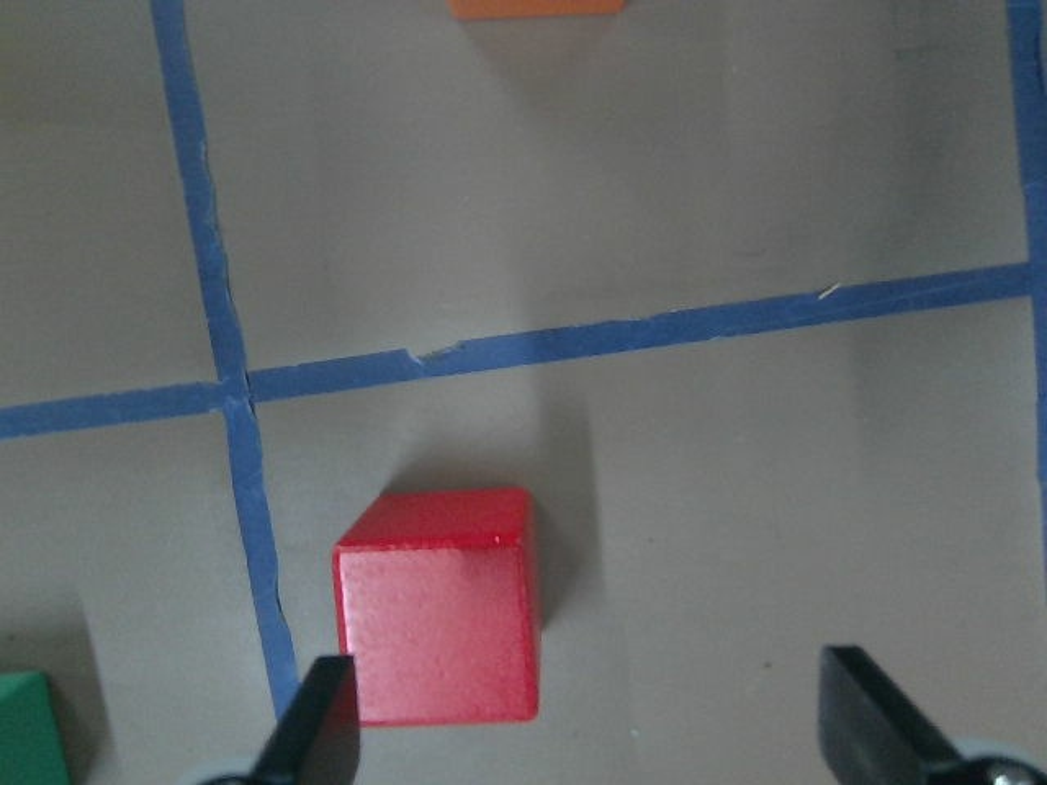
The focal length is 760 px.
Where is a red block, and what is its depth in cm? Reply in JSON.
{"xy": [434, 568], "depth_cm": 19.0}
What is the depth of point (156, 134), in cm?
22.5
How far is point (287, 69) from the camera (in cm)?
22.2
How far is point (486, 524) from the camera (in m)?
0.201
